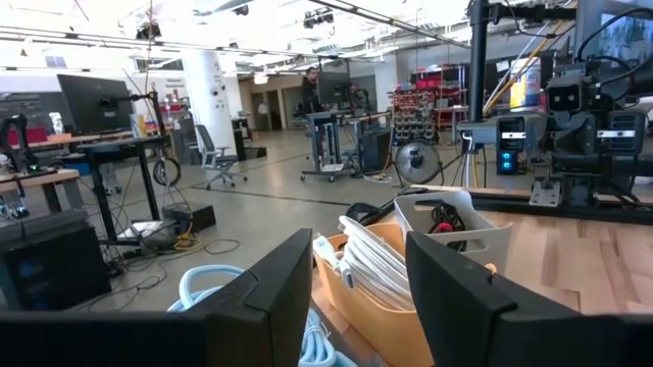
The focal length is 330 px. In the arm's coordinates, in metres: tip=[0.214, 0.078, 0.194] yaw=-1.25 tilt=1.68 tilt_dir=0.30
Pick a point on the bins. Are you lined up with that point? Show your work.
Bins: pixel (359, 285)
Where the gripper would land, going straight down: below the image
Offset right in the image ≈ 0.008 m
Offset up in the image ≈ 0.227 m
Image right, in the arm's axes = (cos(yaw), sin(yaw)) = (cos(-1.25), sin(-1.25)) = (0.315, -0.949)
Image up, in the arm's axes = (-sin(yaw), cos(yaw)) = (0.949, 0.315)
Move = offset right · image right + offset up · image up = 0.008 · (0.315, -0.949) + 0.227 · (0.949, 0.315) = (0.218, 0.064) m
Target = tip + move = (0.214, 0.078) + (0.218, 0.064) = (0.432, 0.142) m
Length of the move = √(0.218² + 0.064²) = 0.227 m
Lined up (within 0.02 m)? 0.227 ≥ 0.02, so no
